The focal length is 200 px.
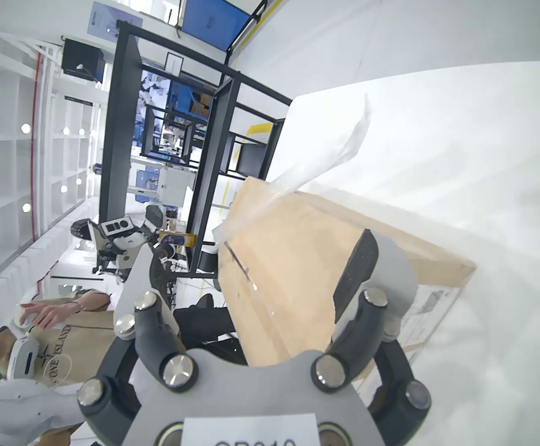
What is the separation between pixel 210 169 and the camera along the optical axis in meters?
0.748

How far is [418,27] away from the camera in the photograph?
0.854 m

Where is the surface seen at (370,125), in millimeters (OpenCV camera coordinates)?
(190, -169, 346)

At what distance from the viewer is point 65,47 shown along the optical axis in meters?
2.464

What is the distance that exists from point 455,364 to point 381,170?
260mm

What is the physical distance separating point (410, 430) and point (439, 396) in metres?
0.260

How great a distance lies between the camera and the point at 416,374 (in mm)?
233

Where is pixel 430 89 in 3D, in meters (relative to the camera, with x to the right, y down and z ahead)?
(0.234, -0.184, 0.259)

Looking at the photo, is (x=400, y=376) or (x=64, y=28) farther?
(x=64, y=28)

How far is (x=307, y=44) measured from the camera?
63.48 inches

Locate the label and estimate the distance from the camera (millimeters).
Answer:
(430, 307), 182 millimeters

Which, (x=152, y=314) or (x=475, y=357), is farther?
(x=475, y=357)

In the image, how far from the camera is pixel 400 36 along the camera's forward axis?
3.035ft

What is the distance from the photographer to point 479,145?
0.206 m

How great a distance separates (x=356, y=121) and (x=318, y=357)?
42.4 cm

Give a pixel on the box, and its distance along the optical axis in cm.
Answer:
(303, 237), 20.9 cm

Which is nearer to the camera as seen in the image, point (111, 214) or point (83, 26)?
point (111, 214)

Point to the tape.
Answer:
(322,165)

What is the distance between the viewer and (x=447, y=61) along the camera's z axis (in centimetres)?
73.1

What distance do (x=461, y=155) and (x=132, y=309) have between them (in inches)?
13.33
